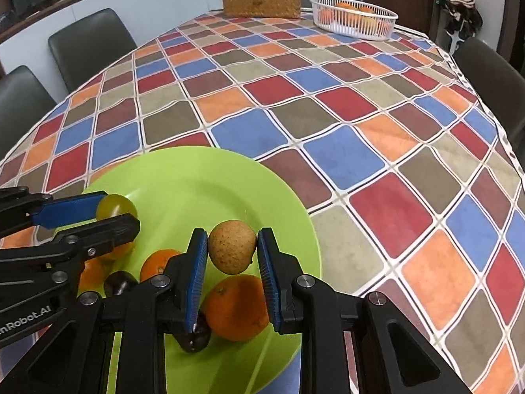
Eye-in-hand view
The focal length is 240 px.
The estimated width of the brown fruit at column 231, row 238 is 2.3 cm.
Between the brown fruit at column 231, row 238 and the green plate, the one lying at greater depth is the green plate.
